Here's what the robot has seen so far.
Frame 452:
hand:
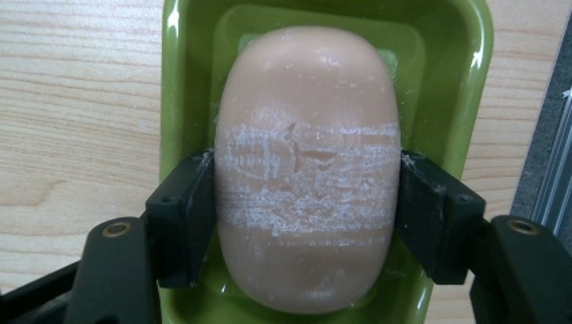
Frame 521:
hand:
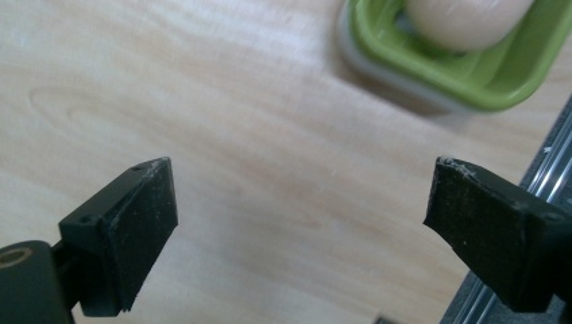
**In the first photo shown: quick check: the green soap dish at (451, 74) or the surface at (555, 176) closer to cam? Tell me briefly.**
Looks like the green soap dish at (451, 74).

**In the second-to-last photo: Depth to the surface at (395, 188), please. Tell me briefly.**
3.2 inches or so.

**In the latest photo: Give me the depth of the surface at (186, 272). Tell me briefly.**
I'd say 7.0 inches.

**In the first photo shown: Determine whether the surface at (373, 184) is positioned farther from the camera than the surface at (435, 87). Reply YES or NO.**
NO

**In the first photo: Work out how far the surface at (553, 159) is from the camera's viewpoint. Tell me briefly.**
About 33.1 inches from the camera.

